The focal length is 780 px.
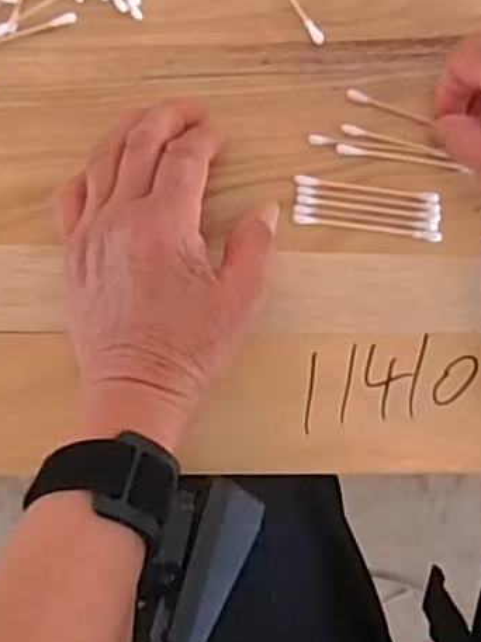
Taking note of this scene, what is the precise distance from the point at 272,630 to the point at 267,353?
0.445ft

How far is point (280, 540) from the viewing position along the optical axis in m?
0.407

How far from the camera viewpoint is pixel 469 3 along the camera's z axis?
39.1 cm

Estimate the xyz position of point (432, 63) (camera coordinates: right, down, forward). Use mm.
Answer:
(98, -132, 386)

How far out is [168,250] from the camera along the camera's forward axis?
0.325 meters

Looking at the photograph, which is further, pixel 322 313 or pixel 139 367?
pixel 322 313

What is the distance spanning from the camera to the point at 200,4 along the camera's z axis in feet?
1.284

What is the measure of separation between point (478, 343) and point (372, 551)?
0.583m

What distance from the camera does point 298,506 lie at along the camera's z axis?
0.413 metres

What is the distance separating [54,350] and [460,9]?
0.270m

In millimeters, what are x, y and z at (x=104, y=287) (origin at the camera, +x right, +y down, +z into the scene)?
(-59, -16, 345)

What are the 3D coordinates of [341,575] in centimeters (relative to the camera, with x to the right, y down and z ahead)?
(5.3, 13.0, 41.8)

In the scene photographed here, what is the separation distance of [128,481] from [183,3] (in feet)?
0.789

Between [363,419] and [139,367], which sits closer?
[139,367]

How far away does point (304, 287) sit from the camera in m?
0.381

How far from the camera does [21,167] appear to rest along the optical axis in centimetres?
38.8

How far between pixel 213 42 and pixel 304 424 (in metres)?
0.197

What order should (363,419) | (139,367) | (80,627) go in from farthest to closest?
(363,419), (139,367), (80,627)

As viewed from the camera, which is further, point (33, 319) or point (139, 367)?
point (33, 319)

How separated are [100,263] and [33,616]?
0.472 feet

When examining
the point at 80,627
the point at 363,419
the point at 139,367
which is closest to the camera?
the point at 80,627

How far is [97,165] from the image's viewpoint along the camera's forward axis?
0.356 metres

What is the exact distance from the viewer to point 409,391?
378 mm
